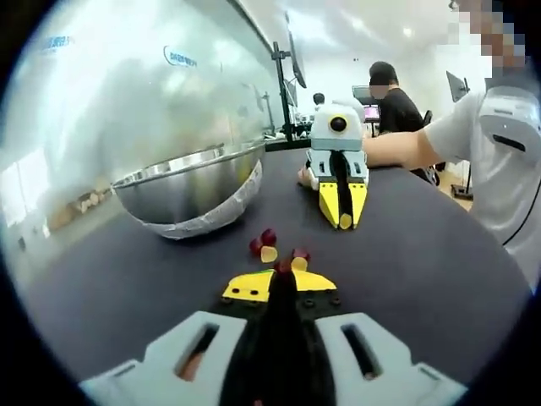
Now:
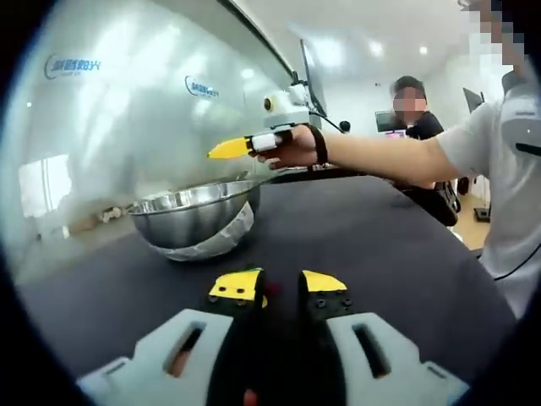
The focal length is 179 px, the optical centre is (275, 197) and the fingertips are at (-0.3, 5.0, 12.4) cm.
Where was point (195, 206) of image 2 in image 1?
[193, 168]
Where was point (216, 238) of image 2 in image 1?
[228, 204]
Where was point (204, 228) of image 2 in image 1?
[207, 195]
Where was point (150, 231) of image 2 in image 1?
[141, 205]
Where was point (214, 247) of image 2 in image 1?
[225, 215]
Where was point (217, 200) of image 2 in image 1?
[219, 161]
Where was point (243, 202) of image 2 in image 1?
[251, 161]
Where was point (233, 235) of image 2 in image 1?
[244, 199]
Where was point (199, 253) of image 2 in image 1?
[206, 224]
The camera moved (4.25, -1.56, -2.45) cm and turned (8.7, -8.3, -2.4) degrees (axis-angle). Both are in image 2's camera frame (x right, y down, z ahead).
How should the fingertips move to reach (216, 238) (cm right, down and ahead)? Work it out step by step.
Match in image 1: (228, 204)
Lens distortion: small
Without the rotation = (228, 204) rotated by (-8.7, 8.3, 2.4) degrees = (254, 230)
Disparity in x = 254 - 216 = 38 px
Pixels from centre = 254 - 275 = -21 px
Depth = (focal length * move right - pixels from centre * move ahead) / disparity = (179 * 4.25 - (-21) * (-2.45)) / 38 = (760.75 - 51.45) / 38 = 709.3 / 38 = 18.7 cm
Right of the camera: about -6.6 cm
Down from the camera: about 4.6 cm
From the fingertips = (right, down, depth) - fingertips = (-6.6, 4.6, 18.7) - (-0.3, 5.0, 12.4) = (-6.3, -0.4, 6.3) cm
Between the fingers? no
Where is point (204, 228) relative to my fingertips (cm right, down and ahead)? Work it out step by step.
Match in image 1: (207, 195)
Lens distortion: too large to triangulate
Estimated depth: about 16.8 cm
Right of the camera: about -7.2 cm
Down from the camera: about 3.2 cm
From the fingertips = (right, down, depth) - fingertips = (-7.2, 3.2, 16.8) - (-0.3, 5.0, 12.4) = (-6.9, -1.8, 4.4) cm
Between the fingers? no
